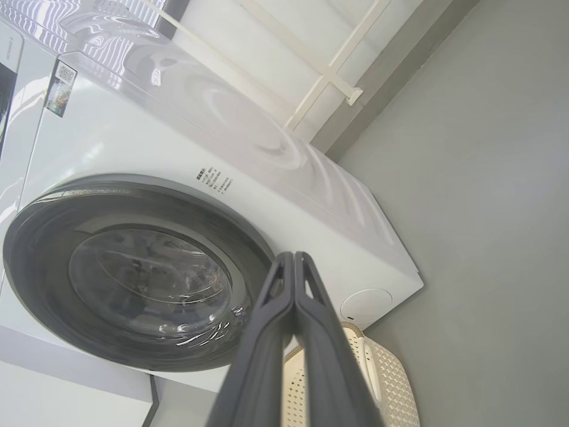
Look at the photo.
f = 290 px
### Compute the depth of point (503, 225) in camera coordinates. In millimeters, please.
545

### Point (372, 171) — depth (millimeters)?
1040

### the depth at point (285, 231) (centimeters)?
49.3

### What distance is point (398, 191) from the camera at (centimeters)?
86.4

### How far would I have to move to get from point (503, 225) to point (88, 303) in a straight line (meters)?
0.832

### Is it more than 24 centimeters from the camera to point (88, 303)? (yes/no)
Yes.

